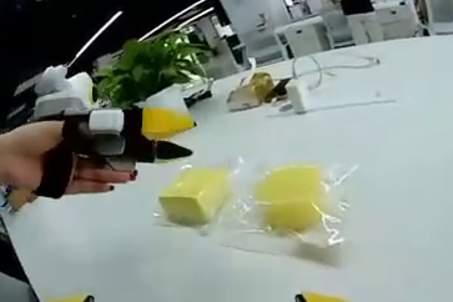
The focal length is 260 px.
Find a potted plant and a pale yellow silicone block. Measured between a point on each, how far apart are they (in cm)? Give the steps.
Potted plant: pixel (151, 69), depth ~ 76.3 cm
Pale yellow silicone block: pixel (199, 192), depth ~ 34.5 cm
Gap in the image plane ~ 39.5 cm
Depth gap = 76.3 - 34.5 = 41.8 cm
Straight-line distance = sqrt(gap in the image plane**2 + depth gap**2) = sqrt(39.5**2 + 41.8**2) = 57.5 cm
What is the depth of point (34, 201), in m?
1.10
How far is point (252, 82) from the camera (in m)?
0.64
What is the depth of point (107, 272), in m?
0.36
